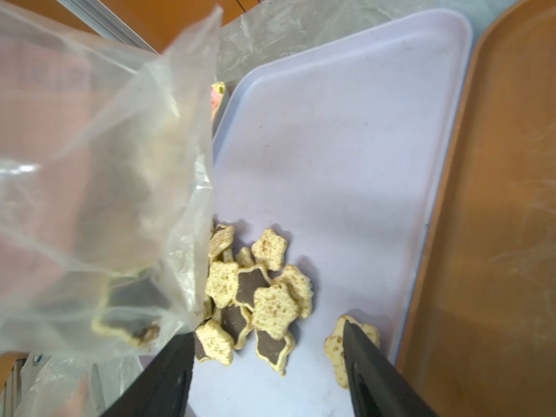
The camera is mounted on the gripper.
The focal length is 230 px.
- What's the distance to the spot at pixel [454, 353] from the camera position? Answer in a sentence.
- The spot at pixel [454, 353] appears at a camera distance of 10.4 cm.
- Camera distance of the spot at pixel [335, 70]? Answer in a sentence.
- The spot at pixel [335, 70] has a depth from the camera of 20.2 cm.
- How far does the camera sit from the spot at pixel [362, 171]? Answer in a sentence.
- Judging by eye, the spot at pixel [362, 171] is 15.6 cm from the camera.
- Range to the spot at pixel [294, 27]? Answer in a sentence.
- In camera coordinates, the spot at pixel [294, 27] has a depth of 27.2 cm.
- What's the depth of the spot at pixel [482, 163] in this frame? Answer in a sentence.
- Along the camera's viewing axis, the spot at pixel [482, 163] is 11.9 cm out.
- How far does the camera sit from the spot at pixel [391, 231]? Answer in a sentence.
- The spot at pixel [391, 231] lies at roughly 13.4 cm from the camera.
